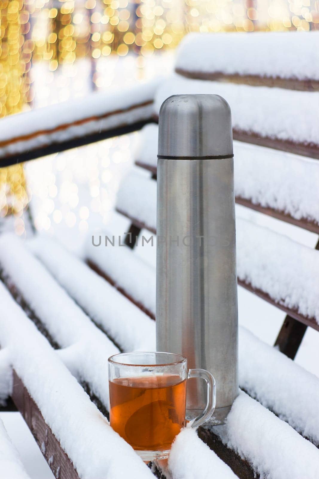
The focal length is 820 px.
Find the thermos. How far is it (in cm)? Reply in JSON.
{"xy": [199, 245], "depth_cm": 77.1}
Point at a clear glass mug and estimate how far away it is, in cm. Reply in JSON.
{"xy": [152, 399], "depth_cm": 70.9}
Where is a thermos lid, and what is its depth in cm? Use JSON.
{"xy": [195, 127], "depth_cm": 74.8}
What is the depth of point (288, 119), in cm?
111.7
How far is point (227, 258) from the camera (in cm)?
78.3
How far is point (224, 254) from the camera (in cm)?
78.2
